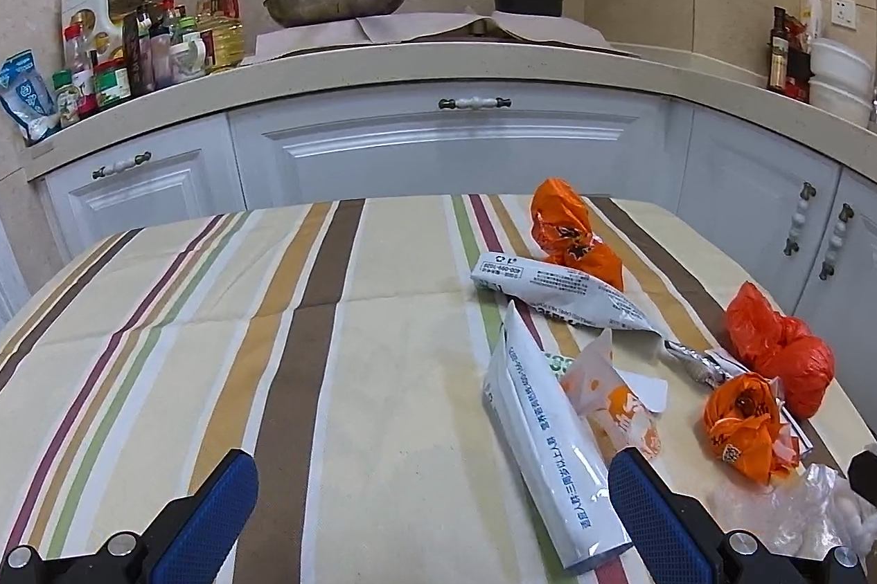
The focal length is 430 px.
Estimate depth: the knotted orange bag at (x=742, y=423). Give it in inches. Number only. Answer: 6.3
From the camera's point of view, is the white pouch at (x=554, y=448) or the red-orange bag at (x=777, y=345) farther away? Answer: red-orange bag
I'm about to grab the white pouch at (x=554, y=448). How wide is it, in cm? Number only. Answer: 3.2
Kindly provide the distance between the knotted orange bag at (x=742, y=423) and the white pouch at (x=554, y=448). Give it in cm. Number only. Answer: 9.6
